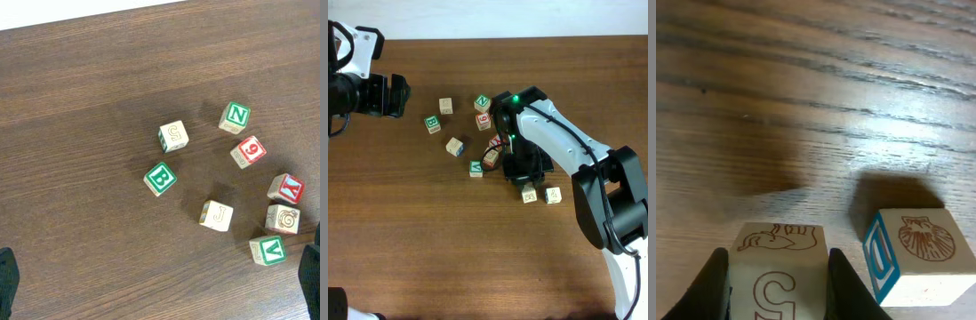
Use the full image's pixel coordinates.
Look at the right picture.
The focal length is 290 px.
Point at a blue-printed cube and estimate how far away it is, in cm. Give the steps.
Pixel: (922, 258)
Endpoints: (865, 258), (974, 256)
Span in the image = √((974 − 865)² + (258 − 256)²) = 109 px
Actual span ≈ 4.2 cm
Distance from the camera = focal length × actual span / span in the image = 290 × 4.2 / 109 = 11.2 cm
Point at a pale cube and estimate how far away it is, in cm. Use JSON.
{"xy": [779, 244], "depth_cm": 9.2}
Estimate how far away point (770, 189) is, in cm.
11.4
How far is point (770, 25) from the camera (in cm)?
7.3
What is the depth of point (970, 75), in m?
0.085
